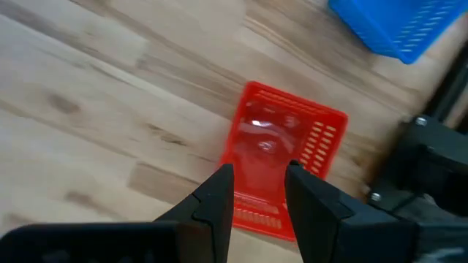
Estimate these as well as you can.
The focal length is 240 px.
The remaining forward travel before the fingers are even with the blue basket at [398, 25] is 8.5 inches.
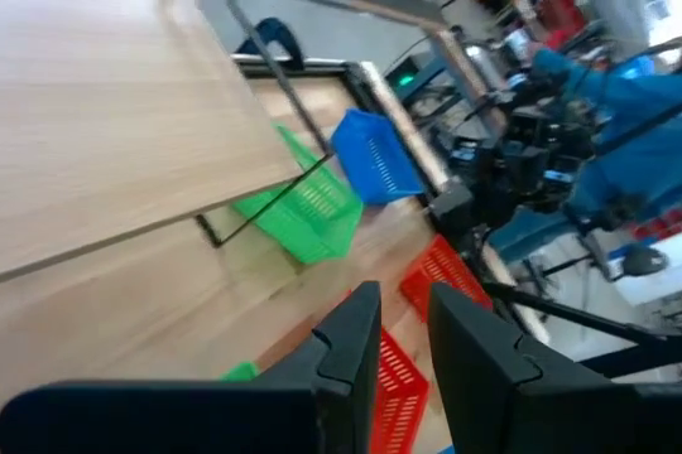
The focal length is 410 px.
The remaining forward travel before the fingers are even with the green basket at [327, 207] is 16.8 inches.
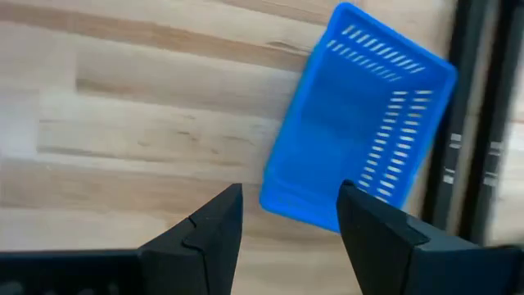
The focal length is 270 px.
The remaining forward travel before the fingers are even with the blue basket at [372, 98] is 6.7 inches.
